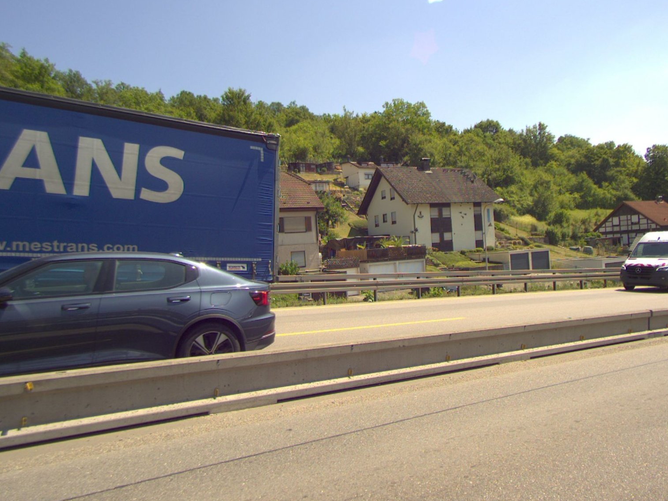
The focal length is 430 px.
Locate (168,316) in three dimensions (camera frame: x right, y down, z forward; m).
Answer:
(-1.80, 0.69, 4.75)

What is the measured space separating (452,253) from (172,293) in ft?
146

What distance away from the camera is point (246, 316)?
5195mm

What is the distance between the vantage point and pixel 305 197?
9209 millimetres

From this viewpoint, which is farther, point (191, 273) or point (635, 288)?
point (635, 288)

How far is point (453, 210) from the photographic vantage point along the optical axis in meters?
51.2

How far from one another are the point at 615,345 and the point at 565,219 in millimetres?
70849

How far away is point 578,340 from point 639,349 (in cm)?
83

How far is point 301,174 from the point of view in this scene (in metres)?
9.13

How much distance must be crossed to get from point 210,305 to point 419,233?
149 ft

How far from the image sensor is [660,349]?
22.1ft

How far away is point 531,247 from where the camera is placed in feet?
147

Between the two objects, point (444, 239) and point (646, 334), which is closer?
point (646, 334)

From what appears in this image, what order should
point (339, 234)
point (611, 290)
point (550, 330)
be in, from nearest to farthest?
point (550, 330) → point (611, 290) → point (339, 234)

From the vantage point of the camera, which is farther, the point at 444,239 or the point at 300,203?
the point at 444,239

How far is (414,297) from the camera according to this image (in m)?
14.7

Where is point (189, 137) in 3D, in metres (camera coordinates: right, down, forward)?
(-2.65, -2.00, 8.03)

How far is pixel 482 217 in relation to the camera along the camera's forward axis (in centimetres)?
5309

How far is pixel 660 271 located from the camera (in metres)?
18.4

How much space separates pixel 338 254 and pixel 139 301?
3158 centimetres

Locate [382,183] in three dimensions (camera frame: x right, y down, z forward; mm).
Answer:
(5949, -7941, 53423)

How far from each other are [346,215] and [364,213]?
20.1ft

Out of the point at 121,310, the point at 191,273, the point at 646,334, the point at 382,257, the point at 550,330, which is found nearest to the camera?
the point at 121,310
